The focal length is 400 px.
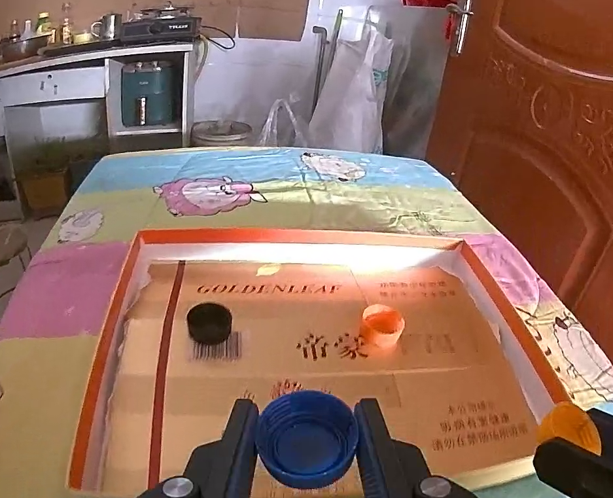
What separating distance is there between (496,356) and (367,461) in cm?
23.3

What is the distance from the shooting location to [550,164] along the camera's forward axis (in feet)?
2.164

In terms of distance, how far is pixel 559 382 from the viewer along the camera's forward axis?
0.739 ft

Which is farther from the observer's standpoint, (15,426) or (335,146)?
(335,146)

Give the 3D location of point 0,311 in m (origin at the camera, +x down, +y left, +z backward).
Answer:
(0.171, 1.058, -1.086)

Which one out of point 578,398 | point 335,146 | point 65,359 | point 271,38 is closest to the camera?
point 65,359

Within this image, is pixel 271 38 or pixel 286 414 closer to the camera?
pixel 286 414

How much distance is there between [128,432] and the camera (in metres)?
0.195

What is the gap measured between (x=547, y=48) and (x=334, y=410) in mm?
828

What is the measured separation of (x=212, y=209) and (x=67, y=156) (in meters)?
1.615

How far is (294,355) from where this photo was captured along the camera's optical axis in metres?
0.254

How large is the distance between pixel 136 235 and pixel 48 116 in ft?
5.997

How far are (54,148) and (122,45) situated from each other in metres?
0.665

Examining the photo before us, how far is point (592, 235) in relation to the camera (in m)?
0.565

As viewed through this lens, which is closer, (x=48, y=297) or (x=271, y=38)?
(x=48, y=297)

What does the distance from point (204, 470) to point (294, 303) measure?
22.4 centimetres

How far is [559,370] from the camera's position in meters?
0.280

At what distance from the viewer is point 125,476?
17.3 centimetres

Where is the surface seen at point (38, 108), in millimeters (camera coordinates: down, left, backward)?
(-728, 1271, -1538)

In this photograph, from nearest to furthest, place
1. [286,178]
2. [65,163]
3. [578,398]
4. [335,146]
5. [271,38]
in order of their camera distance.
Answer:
[578,398] → [286,178] → [335,146] → [65,163] → [271,38]

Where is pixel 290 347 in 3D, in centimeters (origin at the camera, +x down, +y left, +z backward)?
(6.5, 1.0, -26.0)

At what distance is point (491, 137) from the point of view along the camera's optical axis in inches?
32.86

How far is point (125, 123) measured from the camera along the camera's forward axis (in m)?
1.561
